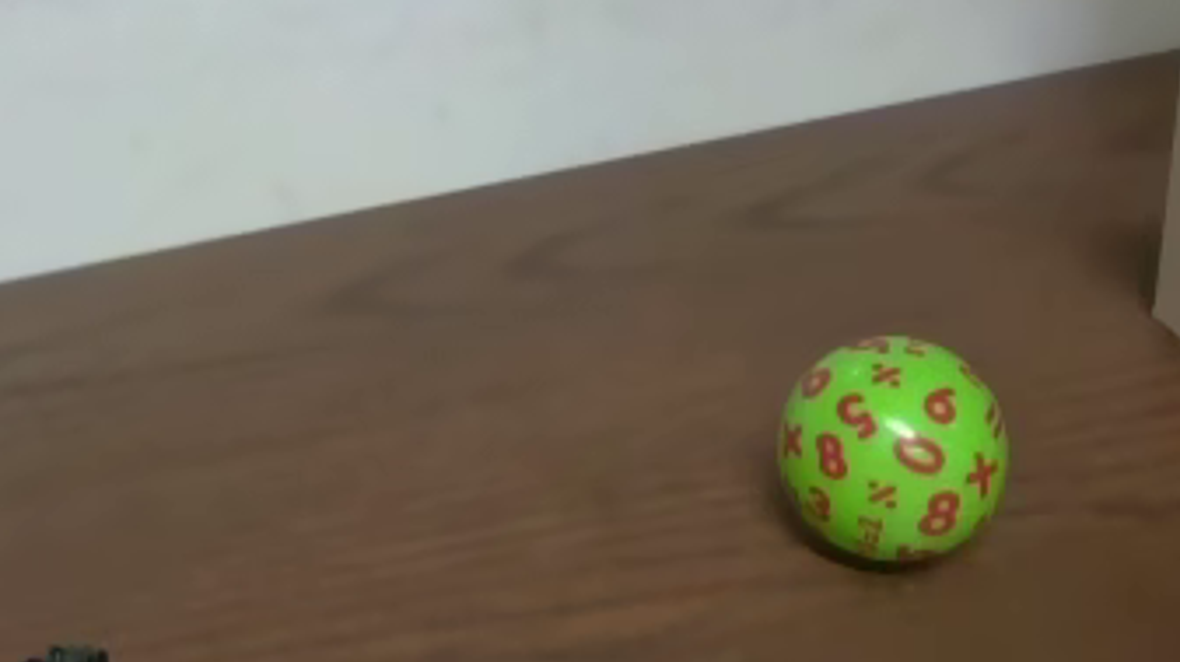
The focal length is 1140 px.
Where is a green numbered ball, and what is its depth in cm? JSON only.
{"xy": [894, 429], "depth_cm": 30.9}
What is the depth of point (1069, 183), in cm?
54.2
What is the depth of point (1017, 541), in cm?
34.6
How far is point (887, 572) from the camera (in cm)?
34.1
